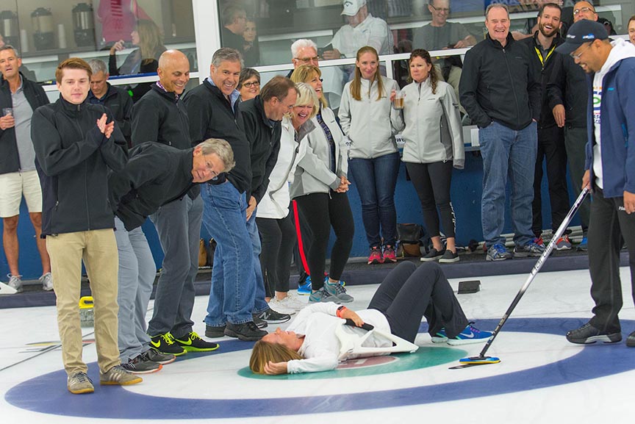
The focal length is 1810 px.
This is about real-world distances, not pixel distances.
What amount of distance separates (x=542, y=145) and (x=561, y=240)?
848mm

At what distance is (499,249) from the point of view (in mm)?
15125

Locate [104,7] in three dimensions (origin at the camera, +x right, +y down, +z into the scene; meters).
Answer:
(-2.07, -1.99, 17.59)

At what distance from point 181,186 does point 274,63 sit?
26.4 feet

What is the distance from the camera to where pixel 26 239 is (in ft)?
57.9

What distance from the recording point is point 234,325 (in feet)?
37.1

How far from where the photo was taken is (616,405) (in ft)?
23.2

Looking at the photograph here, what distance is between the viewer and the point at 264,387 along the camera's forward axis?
28.4 feet

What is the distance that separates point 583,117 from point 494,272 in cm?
150

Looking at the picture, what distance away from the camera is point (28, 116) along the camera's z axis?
52.5 ft

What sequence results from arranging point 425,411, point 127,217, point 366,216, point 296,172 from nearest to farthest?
point 425,411, point 127,217, point 296,172, point 366,216

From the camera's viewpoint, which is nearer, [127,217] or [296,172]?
[127,217]

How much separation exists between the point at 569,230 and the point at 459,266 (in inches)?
61.9

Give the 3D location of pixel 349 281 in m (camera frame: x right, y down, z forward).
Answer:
(0.27, 0.59, 15.48)

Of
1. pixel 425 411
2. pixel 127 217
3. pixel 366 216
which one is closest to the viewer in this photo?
pixel 425 411

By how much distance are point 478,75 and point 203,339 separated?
437 cm

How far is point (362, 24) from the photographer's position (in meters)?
17.1

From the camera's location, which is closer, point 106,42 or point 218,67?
point 218,67

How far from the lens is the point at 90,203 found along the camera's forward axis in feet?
28.6

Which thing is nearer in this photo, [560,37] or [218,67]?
[218,67]

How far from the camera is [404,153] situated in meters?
15.7

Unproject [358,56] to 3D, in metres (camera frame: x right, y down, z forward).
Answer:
(0.35, -1.33, 15.48)

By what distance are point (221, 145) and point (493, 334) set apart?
65.8 inches
